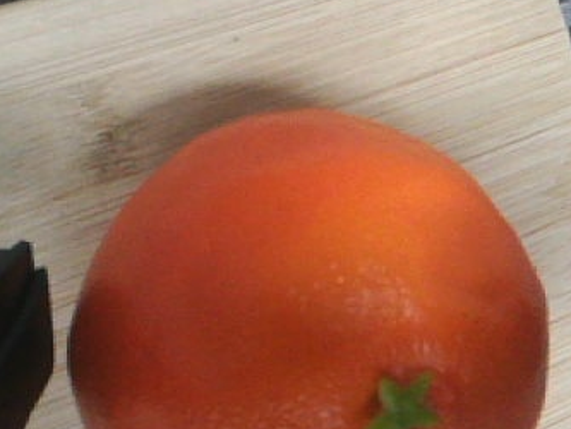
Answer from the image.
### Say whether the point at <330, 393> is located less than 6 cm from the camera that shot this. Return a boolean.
false

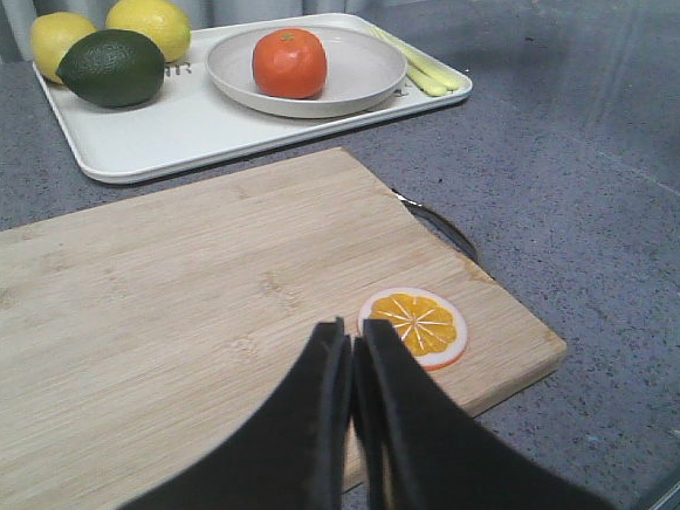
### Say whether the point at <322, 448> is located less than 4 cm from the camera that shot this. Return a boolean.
false

